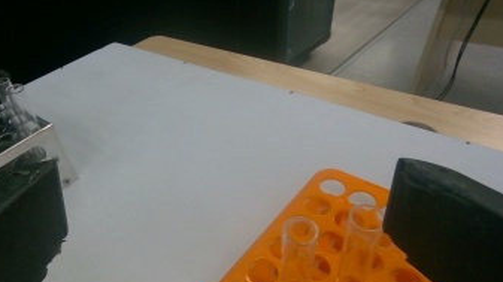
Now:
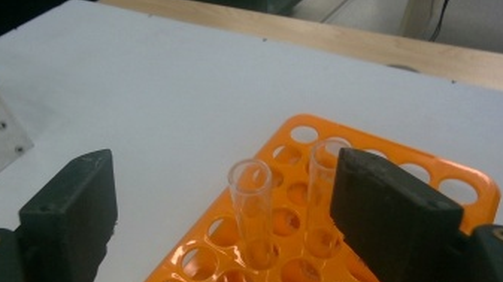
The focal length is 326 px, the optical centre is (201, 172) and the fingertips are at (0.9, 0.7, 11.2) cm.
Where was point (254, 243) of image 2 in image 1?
out of view
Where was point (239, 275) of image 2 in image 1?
out of view
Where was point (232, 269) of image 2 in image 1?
out of view
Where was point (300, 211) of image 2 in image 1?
[330, 258]
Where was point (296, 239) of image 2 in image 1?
out of view
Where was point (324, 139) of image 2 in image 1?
[351, 193]
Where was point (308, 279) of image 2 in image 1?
out of view
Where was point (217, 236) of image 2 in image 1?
[254, 276]
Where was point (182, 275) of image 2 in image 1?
out of view
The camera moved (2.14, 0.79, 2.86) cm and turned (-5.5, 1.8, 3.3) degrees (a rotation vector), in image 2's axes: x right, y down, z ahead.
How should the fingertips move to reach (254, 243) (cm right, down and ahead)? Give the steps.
Same point in image 1: out of view, so can't triangulate
Depth by eye ≈ 14.3 cm
Right of the camera = (x − centre x) × depth ÷ focal length = (254 − 201) × 14.3 ÷ 326 = 2.3 cm
Down from the camera = (y − centre y) × depth ÷ focal length = (243 − 172) × 14.3 ÷ 326 = 3.1 cm
From the fingertips = (right, down, depth) − fingertips = (2.3, 3.1, 14.3) − (0.9, 0.7, 11.2) = (1.4, 2.4, 3.1) cm
Between the fingers? no
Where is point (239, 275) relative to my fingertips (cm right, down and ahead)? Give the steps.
Same point in image 1: out of view, so can't triangulate
Depth by eye ≈ 15.9 cm
Right of the camera = (x − centre x) × depth ÷ focal length = (239 − 201) × 15.9 ÷ 326 = 1.9 cm
Down from the camera = (y − centre y) × depth ÷ focal length = (275 − 172) × 15.9 ÷ 326 = 5.0 cm
From the fingertips = (right, down, depth) − fingertips = (1.9, 5.0, 15.9) − (0.9, 0.7, 11.2) = (1.0, 4.3, 4.7) cm
Between the fingers? no
